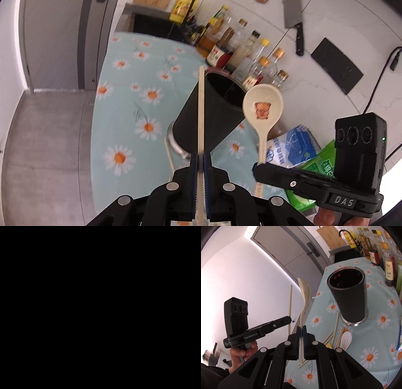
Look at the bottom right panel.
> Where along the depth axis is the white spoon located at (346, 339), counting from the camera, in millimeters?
roughly 194 millimeters
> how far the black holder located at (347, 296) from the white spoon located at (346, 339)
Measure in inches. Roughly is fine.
roughly 5 inches
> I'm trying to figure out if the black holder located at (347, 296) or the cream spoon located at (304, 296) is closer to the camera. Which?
the cream spoon
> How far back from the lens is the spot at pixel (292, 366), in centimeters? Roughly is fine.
roughly 26 centimeters
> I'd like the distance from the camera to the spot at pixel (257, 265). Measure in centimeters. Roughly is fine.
roughly 111 centimeters
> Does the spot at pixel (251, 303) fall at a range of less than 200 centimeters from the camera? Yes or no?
yes
